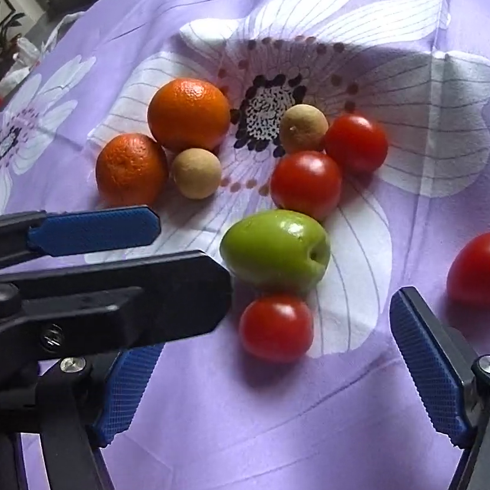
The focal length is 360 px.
Q1. Compare the true physical dimensions of the big orange at 189,114 and the red tomato at 277,321. Which is smaller?
A1. The red tomato.

Q2. quick one: does the big orange at 189,114 move right or left to get to the green fruit at 277,250?
A2. Right.

Q3. If the robot picked up the big orange at 189,114, which horizontal direction would it need to carry it to reach the red tomato at 277,321?
A3. Right.

Q4. Is the green fruit at 277,250 under 18 mm across? Answer yes or no.
A4. No.

Q5. What depth direction, closer to the camera or farther from it, takes the big orange at 189,114 to the red tomato at 277,321?
A5. Closer.

Q6. As seen in the frame, should the red tomato at 277,321 be carried up or down to reach the big orange at 189,114?
A6. Up.

